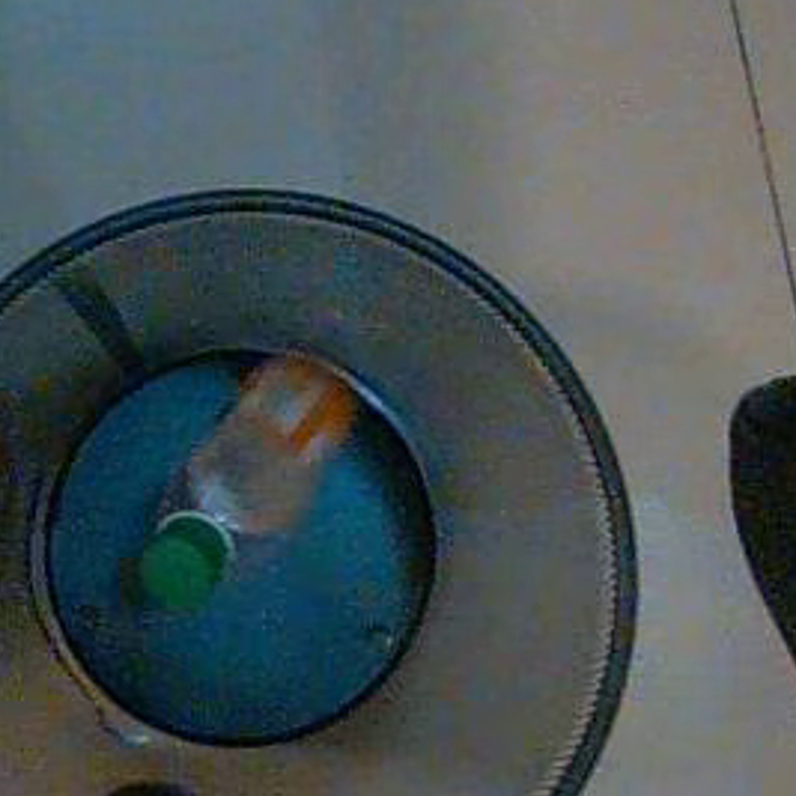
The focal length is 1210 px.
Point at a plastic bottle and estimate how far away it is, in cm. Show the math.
Pixel: (248, 481)
Edge pixels: (156, 607), (332, 370)
Size in pixels = √((332 - 156)² + (607 - 370)²) = 295 px
Actual size ≈ 15.0 cm
Distance = focal length · actual size / size in pixels = 1210 · 15.0 / 295 = 61.5 cm
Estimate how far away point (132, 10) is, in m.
0.712
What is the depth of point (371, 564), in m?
0.632
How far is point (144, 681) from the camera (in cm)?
62.4
